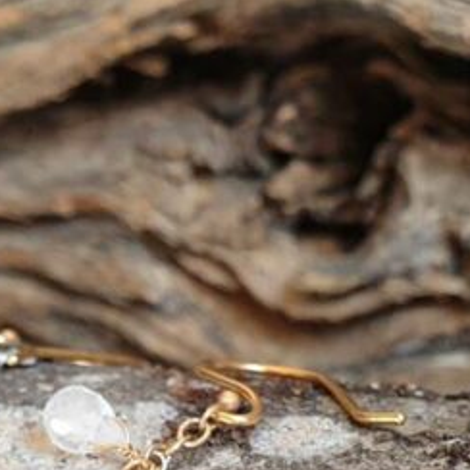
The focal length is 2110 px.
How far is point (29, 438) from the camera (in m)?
0.17
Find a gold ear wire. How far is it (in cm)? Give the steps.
Location: (253, 407)
Edges: (195, 374), (403, 413)
Size in the image = √((403 − 195)² + (413 − 374)²) = 212 px
Actual size ≈ 1.7 cm
Distance = focal length × actual size ÷ size in the image = 2110 × 1.7 ÷ 212 = 16.9 cm
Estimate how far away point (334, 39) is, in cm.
19.4
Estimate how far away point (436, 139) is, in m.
0.20
